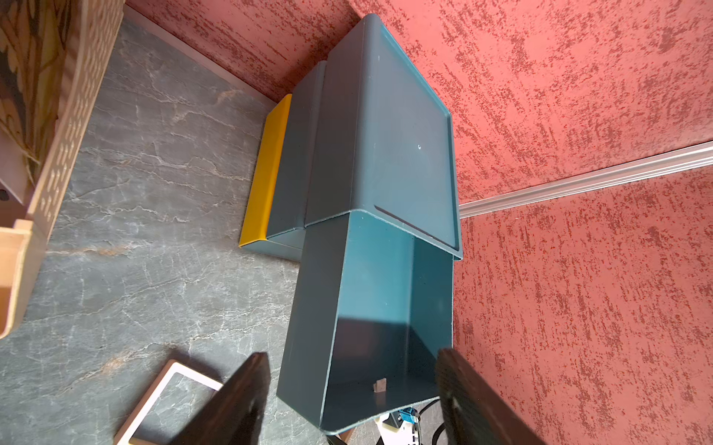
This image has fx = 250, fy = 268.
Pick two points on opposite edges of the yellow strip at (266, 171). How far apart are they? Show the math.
Physical span: about 19.5 cm
Edges: (252, 242), (280, 101)
Span in pixels = sqrt((280 - 252)^2 + (242 - 101)^2) = 144 px
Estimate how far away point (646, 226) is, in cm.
54.7
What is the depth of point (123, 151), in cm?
26.8
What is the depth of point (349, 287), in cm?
26.0
